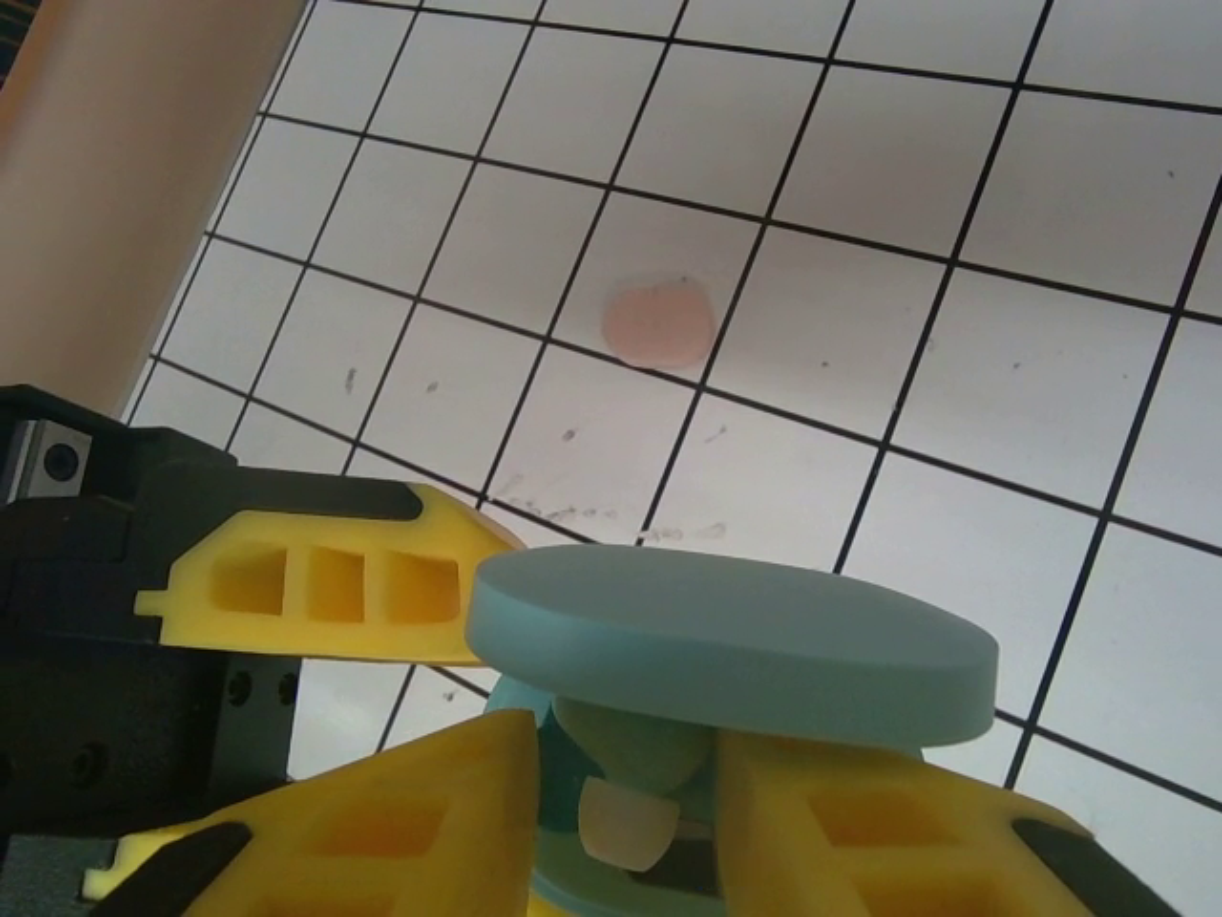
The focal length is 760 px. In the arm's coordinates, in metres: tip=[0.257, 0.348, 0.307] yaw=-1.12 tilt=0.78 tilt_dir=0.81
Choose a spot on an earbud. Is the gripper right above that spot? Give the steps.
Earbud: pixel (650, 746)
Going straight down, the gripper lands at: (627, 744)
Offset right in the image ≈ 0.005 m
Offset up in the image ≈ 0.000 m
Image right, in the arm's axes = (cos(yaw), sin(yaw)) = (cos(-1.12), sin(-1.12)) = (0.436, -0.900)
Image up, in the arm's axes = (-sin(yaw), cos(yaw)) = (0.900, 0.436)
Move = offset right × image right + offset up × image up = 0.005 × (0.436, -0.900) + 0.000 × (0.900, 0.436) = (0.002, -0.005) m
Target = tip + move = (0.257, 0.348) + (0.002, -0.005) = (0.259, 0.343) m
Length of the move = √(0.002² + (-0.005)²) = 0.005 m
Lined up (within 0.02 m)? 0.005 < 0.02, so yes
